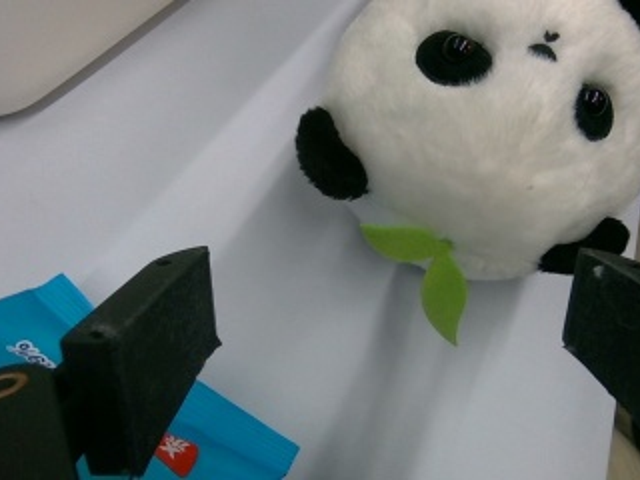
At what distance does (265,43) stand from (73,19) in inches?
4.20

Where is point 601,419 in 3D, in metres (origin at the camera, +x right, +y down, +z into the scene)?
(0.125, 0.080, 0.183)

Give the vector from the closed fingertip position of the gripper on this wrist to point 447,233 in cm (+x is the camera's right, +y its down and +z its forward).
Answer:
(2.8, -1.0, 4.2)

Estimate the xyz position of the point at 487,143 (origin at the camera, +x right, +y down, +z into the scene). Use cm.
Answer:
(5.3, -3.1, 13.5)

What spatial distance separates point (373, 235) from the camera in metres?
0.16

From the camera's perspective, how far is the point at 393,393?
184 millimetres

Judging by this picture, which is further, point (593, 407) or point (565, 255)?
point (593, 407)

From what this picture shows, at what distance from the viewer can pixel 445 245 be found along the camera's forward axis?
0.522 feet

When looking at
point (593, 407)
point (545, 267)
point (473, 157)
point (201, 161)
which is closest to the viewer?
point (473, 157)

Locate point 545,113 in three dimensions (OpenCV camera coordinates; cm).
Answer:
(7.1, -4.0, 13.1)

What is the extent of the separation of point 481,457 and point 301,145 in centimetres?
14.5

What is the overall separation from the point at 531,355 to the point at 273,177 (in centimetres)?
15.6

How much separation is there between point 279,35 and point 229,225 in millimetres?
147

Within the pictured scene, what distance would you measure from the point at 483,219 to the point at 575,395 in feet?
0.35

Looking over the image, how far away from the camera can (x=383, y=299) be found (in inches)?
8.05

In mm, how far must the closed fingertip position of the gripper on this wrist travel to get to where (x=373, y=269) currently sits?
100

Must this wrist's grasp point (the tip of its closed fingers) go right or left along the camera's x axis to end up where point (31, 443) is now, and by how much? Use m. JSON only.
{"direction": "left", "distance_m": 0.051}

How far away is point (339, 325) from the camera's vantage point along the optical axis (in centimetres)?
19.7

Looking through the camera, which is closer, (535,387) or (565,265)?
(565,265)

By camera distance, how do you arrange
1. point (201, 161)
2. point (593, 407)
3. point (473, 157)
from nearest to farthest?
point (473, 157)
point (593, 407)
point (201, 161)

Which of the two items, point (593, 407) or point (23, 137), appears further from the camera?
point (23, 137)

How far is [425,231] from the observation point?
158 millimetres

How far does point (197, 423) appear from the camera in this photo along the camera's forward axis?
141 millimetres

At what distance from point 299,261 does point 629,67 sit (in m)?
0.15

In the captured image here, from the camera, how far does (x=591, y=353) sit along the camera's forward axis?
0.238 feet

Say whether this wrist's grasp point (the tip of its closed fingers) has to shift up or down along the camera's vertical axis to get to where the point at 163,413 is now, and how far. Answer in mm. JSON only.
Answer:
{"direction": "down", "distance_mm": 23}

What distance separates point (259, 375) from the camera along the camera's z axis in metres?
0.18
